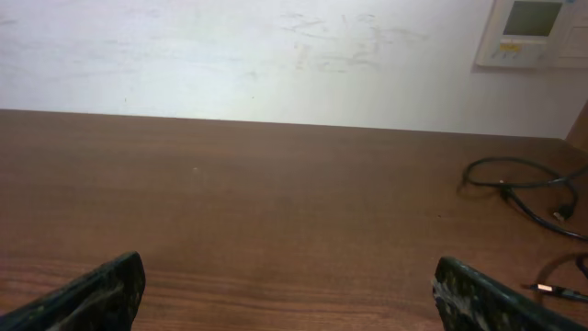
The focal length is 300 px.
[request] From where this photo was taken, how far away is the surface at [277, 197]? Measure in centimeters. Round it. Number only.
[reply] 41
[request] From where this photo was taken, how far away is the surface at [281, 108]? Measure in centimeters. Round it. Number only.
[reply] 61
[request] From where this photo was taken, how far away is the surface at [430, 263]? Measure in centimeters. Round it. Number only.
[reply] 32
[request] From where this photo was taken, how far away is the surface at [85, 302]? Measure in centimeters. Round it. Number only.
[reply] 7
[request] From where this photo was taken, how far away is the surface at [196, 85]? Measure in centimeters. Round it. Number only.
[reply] 59
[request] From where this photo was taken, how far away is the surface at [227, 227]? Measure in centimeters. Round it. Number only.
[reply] 35
